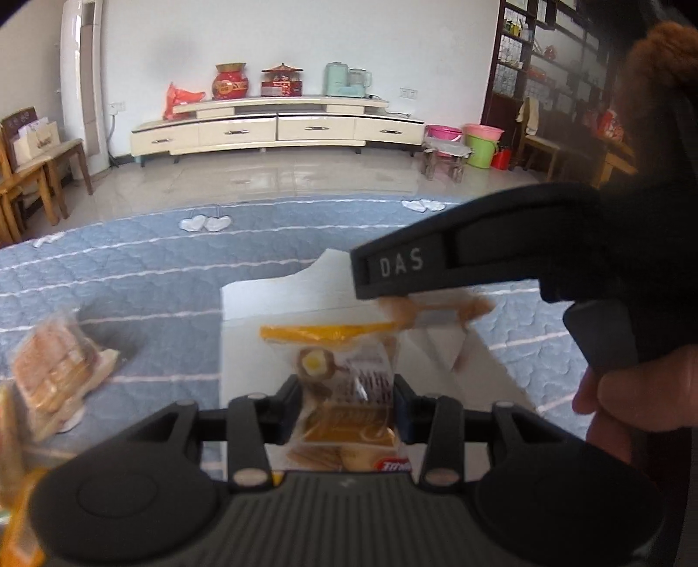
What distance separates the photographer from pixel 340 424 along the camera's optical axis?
0.128 metres

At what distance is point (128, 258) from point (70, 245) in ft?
0.433

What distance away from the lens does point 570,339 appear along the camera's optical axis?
10.48 inches

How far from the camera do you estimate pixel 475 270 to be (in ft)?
0.254

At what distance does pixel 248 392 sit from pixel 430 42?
284.2cm

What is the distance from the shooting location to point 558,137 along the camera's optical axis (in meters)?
2.491

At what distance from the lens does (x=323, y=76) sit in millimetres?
1996

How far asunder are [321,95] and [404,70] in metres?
0.711

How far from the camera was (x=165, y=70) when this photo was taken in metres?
1.662

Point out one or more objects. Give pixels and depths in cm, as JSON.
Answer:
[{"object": "yellow-topped cake packet", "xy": [345, 393], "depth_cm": 13.2}]

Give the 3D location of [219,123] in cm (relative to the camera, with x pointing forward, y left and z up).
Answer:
(188.6, 89.2, 126.8)

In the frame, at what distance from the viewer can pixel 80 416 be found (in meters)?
0.163

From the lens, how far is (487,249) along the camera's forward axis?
7.4 cm

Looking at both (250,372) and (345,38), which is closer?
(250,372)

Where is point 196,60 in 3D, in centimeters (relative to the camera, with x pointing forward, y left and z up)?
(168.7, 111.4, 180.1)

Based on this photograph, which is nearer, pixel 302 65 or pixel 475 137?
pixel 302 65

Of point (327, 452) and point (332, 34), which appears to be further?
point (332, 34)

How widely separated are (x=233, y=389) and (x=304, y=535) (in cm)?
17.2
